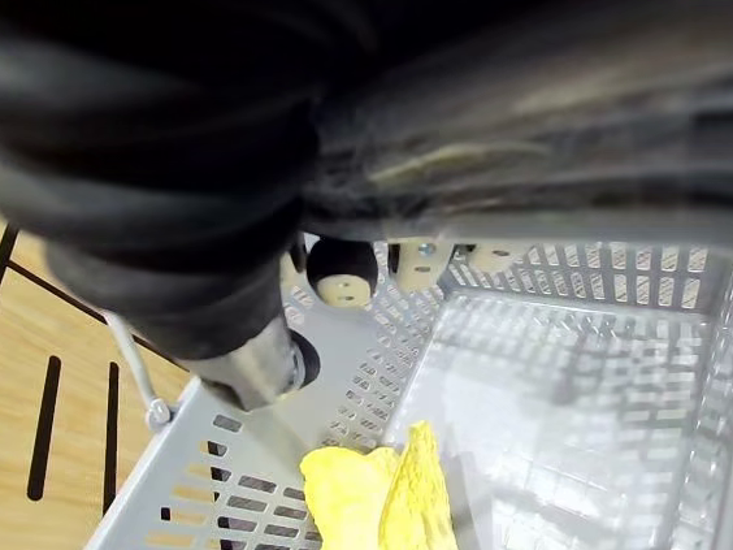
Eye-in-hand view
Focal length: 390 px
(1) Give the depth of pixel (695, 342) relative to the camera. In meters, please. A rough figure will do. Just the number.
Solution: 0.28
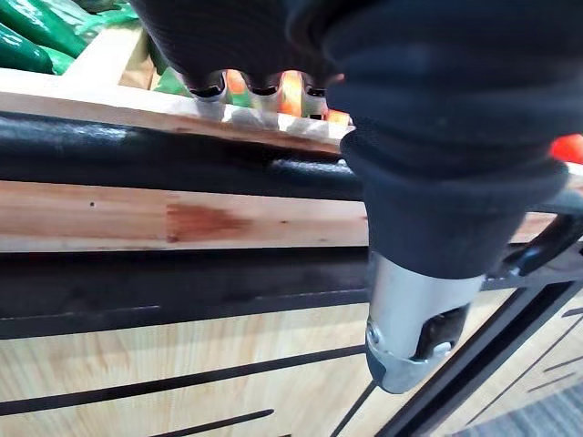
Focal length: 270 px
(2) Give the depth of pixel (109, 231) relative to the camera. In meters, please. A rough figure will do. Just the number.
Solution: 0.11
